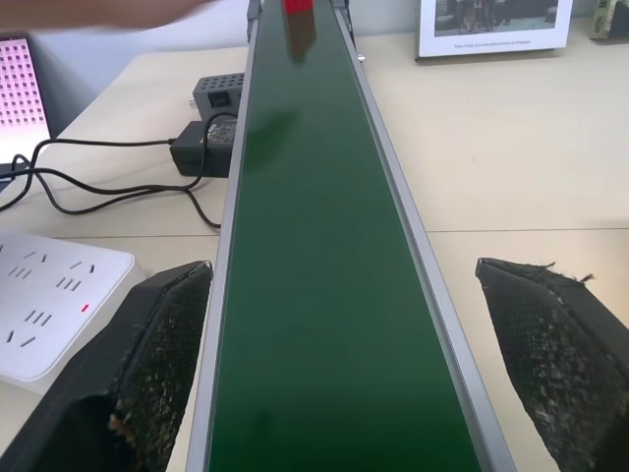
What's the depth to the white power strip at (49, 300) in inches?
9.4
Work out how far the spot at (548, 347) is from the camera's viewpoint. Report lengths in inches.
2.8
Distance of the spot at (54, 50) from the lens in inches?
27.6
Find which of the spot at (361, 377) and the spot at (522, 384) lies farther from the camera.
spot at (361, 377)
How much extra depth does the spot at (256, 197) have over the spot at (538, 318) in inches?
5.4
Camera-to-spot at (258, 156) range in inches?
9.6
